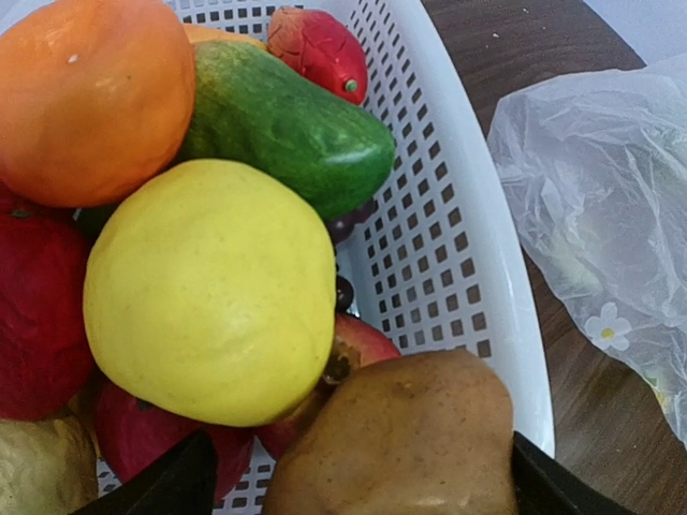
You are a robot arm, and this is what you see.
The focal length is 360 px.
- Which way does the yellow-green fruit at (210, 289) slide in the picture if it's pulled away from the red fruit at (46, 359), right or left?
- right
- For someone facing the lens head-on, which arm, left or right, could reach the bag at (587, 147) without crossing their body?
- left
- Pushing the bag at (587, 147) rightward: does that bring it nearer the image centre?
- no
- On which side of the red fruit at (46, 359), left or right as the camera sees it, should a brace go so it doesn't tip when the gripper pushes it sideways?
- left
